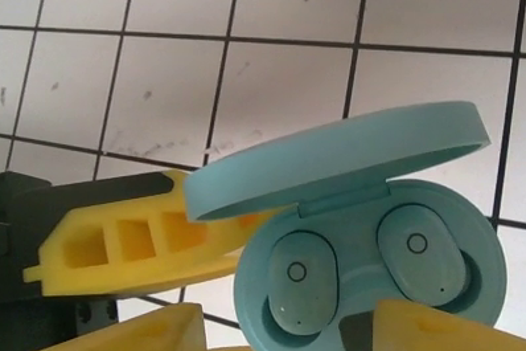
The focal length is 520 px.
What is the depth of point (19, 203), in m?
0.124
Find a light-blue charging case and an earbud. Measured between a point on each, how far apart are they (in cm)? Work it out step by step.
Light-blue charging case: pixel (354, 239), depth ≈ 11.4 cm
Earbud: pixel (301, 262), depth ≈ 11.1 cm
Gap across the image ≈ 1.3 cm
Depth gap = 11.4 - 11.1 = 0.3 cm
Distance = sqrt(gap across the image^2 + depth gap^2) = sqrt(1.3^2 + 0.3^2) = 1.3 cm
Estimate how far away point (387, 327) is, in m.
0.081
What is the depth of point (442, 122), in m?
0.086
